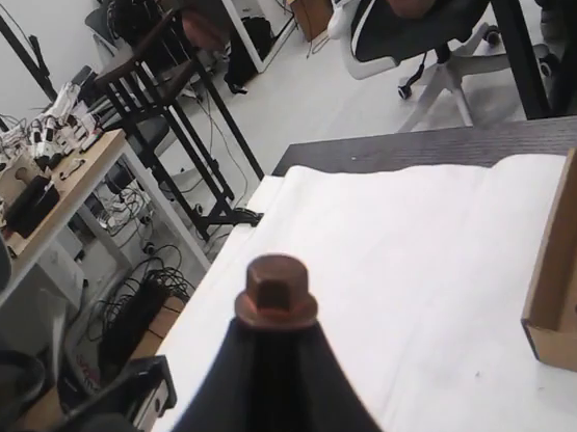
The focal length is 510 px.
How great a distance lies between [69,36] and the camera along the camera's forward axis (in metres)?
3.092

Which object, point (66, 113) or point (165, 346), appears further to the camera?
point (66, 113)

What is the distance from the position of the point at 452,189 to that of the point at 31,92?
2974 mm

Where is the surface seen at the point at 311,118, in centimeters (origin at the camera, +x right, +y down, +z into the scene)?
(11.2, -47.7, 257.4)

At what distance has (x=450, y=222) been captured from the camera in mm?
526

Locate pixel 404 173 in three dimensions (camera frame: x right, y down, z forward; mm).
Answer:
(138, -50, 625)

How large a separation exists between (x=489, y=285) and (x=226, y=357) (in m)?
0.391

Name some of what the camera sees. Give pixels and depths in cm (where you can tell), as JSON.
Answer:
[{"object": "cluttered desk", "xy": [46, 179]}, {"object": "box", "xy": [554, 250], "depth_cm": 40.8}]

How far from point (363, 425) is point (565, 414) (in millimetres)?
323

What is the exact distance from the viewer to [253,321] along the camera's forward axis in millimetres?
109

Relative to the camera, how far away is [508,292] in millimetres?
433

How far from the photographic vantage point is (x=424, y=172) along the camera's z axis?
60.4 cm

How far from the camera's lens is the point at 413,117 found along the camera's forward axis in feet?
6.672

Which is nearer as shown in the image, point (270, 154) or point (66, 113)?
point (66, 113)

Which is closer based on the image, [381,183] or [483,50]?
[381,183]

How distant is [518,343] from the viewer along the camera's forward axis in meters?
0.398

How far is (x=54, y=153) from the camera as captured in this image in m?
1.677

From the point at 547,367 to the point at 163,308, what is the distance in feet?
4.223
